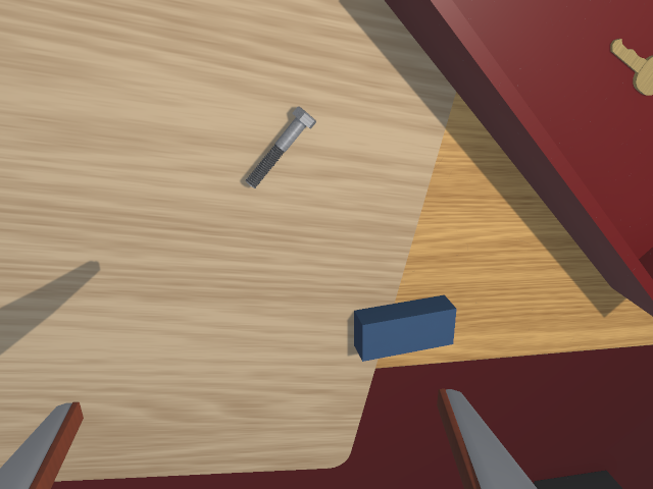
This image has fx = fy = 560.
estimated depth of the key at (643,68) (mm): 359
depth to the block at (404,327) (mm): 383
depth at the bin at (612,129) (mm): 377
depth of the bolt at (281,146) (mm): 313
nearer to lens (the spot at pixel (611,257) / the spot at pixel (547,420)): spot at pixel (611,257)
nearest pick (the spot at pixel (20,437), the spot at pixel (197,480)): spot at pixel (20,437)
